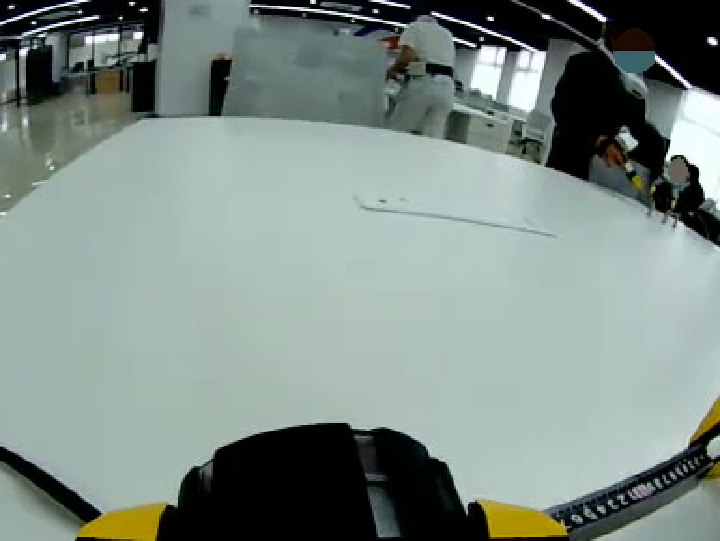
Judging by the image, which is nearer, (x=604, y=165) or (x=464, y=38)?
(x=604, y=165)

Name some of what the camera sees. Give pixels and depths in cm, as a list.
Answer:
- tape measure case [316,526]: 6.9 cm

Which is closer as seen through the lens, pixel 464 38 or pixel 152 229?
pixel 152 229

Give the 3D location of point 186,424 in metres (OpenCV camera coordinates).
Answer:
(-0.086, 0.074, 0.172)

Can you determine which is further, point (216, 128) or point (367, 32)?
point (367, 32)

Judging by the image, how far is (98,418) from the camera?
15.9 centimetres

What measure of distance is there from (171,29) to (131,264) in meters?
4.665

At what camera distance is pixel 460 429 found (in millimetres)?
202

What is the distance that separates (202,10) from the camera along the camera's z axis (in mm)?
3501

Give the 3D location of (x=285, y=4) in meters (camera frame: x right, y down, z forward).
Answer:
(-1.098, -4.316, 5.229)

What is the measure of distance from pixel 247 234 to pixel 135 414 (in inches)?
8.49

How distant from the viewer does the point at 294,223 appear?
0.395m

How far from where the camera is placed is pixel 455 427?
20.3 cm

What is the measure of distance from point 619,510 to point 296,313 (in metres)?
0.240

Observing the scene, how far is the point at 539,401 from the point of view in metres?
0.231

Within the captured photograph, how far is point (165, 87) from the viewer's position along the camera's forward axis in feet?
12.569

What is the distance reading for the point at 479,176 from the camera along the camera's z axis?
756mm

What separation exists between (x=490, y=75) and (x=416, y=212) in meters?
6.635
